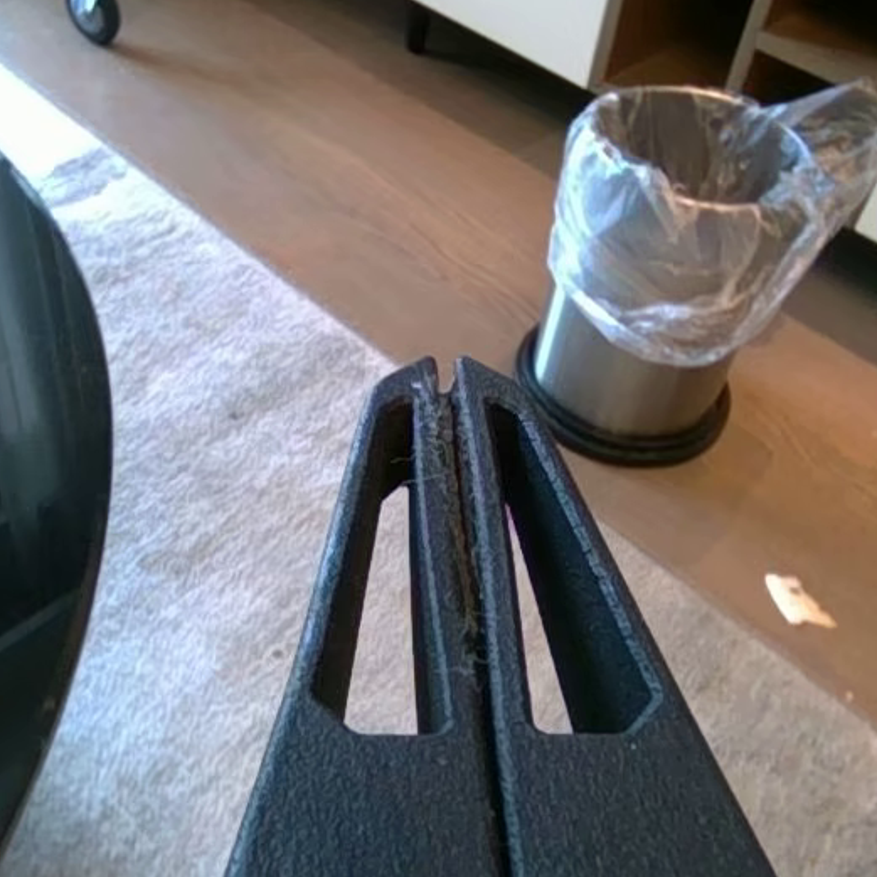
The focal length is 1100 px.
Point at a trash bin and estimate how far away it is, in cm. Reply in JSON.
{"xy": [675, 268], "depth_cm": 91.3}
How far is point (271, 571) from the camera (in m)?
0.981
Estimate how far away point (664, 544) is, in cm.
103.3
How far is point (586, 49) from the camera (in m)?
1.374
